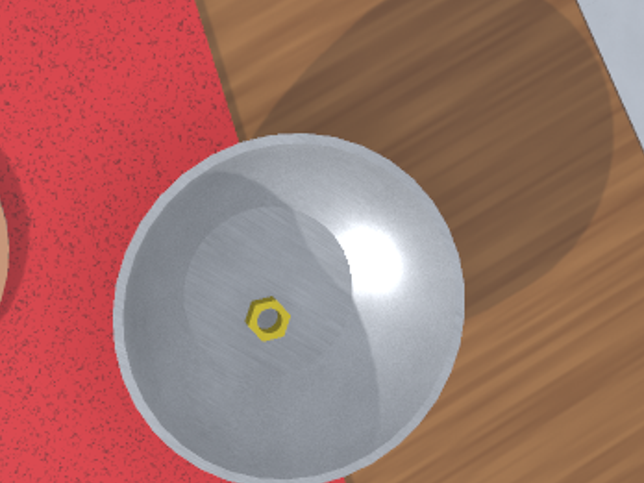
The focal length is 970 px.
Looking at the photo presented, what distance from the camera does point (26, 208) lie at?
0.305 meters

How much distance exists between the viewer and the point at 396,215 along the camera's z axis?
1.037 ft

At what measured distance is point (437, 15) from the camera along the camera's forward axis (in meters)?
0.335

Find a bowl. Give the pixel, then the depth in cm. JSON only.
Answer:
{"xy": [337, 295], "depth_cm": 33.4}

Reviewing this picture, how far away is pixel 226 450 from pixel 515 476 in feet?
0.399

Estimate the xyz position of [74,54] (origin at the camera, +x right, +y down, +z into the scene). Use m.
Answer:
(-0.079, -0.060, 0.302)

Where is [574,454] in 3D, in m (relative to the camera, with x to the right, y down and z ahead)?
(0.094, 0.080, 0.375)

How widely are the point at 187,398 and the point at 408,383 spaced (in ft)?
0.236

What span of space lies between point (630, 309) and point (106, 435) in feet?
0.648

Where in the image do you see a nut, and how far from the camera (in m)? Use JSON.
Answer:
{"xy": [276, 328], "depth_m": 0.324}

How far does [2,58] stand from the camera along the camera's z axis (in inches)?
11.66

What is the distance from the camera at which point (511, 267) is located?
357 mm

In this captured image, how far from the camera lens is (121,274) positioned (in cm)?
27.8

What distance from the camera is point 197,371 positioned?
0.319 metres

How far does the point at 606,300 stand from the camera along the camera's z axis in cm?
36.9
